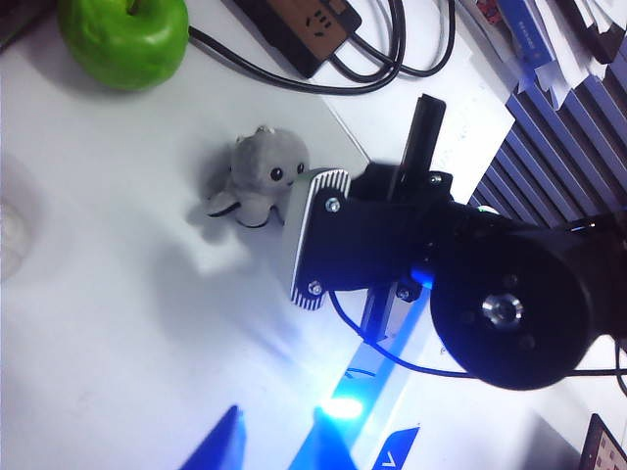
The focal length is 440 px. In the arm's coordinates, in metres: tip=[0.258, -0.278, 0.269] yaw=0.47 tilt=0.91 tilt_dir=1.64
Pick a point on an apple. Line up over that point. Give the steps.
Apple: pixel (129, 43)
Where the gripper would land: (142, 385)
Error right in the picture ≈ -0.043 m
Error up in the picture ≈ 0.202 m
Picture right, in the arm's axes = (cos(yaw), sin(yaw)) = (cos(0.47), sin(0.47)) = (0.892, 0.453)
Picture up, in the arm's axes = (-sin(yaw), cos(yaw)) = (-0.453, 0.892)
Move = error right * picture right + error up * picture up = -0.043 * (0.892, 0.453) + 0.202 * (-0.453, 0.892) = (-0.130, 0.161) m
Target = tip + move = (0.258, -0.278) + (-0.130, 0.161) = (0.128, -0.117) m
Distance to move = sqrt((-0.130)^2 + 0.161^2) = 0.207 m
Lined up already (within 0.02 m)? 0.207 >= 0.02, so no
